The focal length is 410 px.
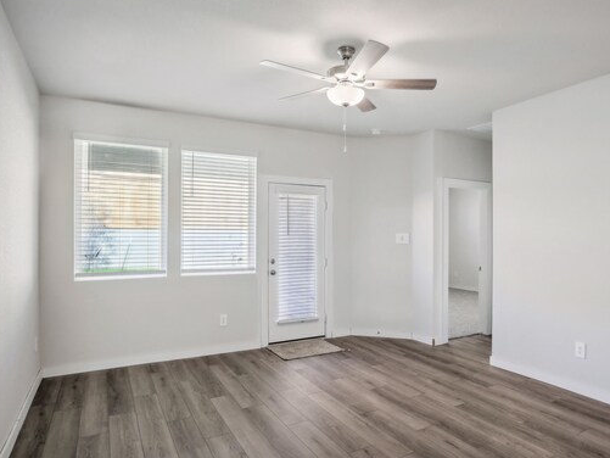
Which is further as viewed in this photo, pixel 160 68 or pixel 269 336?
pixel 269 336

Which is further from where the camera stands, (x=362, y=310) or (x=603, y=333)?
(x=362, y=310)

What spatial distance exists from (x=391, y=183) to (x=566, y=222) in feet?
7.41

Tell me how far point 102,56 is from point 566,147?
12.5ft

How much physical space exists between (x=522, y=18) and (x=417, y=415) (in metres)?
2.76

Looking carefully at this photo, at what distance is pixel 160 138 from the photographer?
4.44 metres

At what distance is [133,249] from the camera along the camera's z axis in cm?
435

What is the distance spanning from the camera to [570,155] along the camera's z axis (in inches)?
134

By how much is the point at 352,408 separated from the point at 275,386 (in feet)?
2.61

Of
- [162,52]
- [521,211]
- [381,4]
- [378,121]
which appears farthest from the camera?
[378,121]

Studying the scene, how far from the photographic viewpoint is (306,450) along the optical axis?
2581mm

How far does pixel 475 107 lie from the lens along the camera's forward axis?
158 inches

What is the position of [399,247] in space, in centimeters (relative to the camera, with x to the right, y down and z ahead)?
(124, 25, 526)

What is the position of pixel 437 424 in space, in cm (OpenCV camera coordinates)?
(95, 140, 286)

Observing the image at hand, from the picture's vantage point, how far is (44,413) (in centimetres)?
321

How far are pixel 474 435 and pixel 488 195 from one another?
3530 mm

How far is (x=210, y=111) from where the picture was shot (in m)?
4.42

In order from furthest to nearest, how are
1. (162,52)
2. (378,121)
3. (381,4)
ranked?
(378,121), (162,52), (381,4)

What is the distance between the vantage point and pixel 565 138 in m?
3.46

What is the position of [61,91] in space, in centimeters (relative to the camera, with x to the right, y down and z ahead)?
(-220, -125, 394)

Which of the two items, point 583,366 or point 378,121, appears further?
point 378,121

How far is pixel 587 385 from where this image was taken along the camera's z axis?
3.27m

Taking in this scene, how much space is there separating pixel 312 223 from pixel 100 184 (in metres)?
2.34
